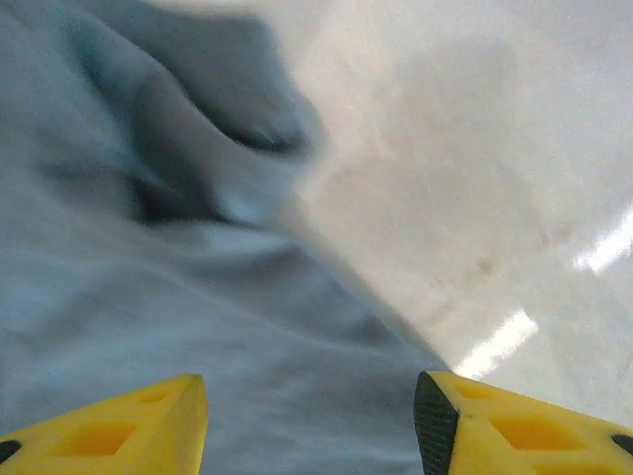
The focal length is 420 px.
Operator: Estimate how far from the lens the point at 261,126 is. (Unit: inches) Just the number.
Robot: 5.1
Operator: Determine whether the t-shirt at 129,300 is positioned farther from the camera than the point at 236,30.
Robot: Yes
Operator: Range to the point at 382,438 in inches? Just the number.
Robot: 6.0
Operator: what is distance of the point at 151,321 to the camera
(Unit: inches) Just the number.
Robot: 6.1
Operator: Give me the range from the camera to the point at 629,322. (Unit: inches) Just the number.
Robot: 4.6
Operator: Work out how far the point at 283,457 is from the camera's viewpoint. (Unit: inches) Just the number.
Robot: 6.6
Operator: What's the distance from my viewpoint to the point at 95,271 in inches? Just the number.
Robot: 6.1
